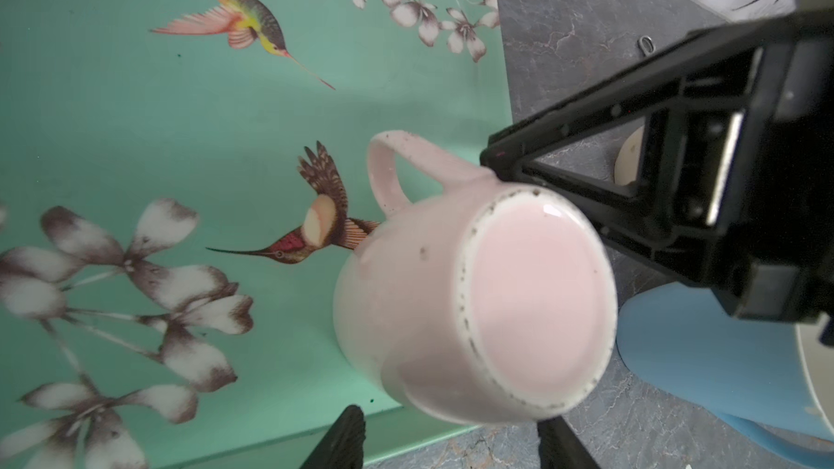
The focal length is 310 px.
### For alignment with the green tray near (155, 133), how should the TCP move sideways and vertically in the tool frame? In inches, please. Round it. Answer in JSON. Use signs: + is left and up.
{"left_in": 5, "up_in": 3}

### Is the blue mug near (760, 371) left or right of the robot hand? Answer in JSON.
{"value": "right"}

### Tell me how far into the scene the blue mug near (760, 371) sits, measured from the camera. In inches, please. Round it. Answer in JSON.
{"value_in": 6}

